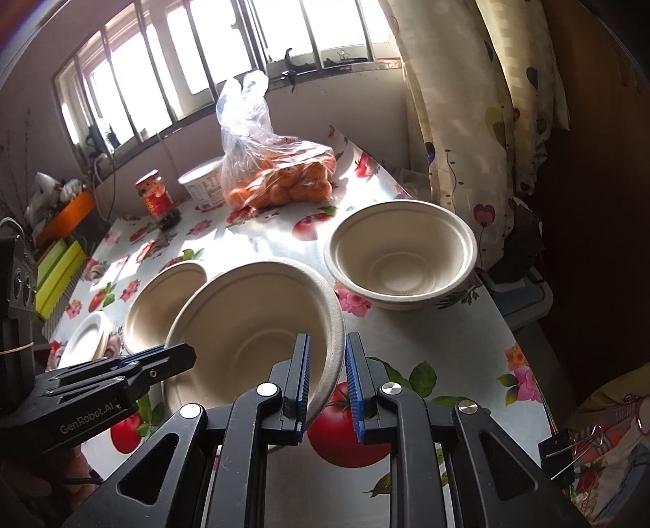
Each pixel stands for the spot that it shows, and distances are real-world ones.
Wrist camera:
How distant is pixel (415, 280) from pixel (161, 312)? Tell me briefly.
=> Close to 29.6 cm.
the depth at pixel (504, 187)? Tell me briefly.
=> 32.4 cm.
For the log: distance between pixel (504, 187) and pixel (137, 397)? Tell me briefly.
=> Close to 51.1 cm.
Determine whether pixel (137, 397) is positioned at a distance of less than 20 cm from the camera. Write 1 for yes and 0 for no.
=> 1
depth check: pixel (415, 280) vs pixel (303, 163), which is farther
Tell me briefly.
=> Probably pixel (303, 163).
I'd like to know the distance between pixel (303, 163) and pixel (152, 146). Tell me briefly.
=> Around 53.5 cm, point to point.
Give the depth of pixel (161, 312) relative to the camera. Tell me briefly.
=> Depth: 26.5 cm.
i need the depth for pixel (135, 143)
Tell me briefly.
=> It's about 51.8 cm away.
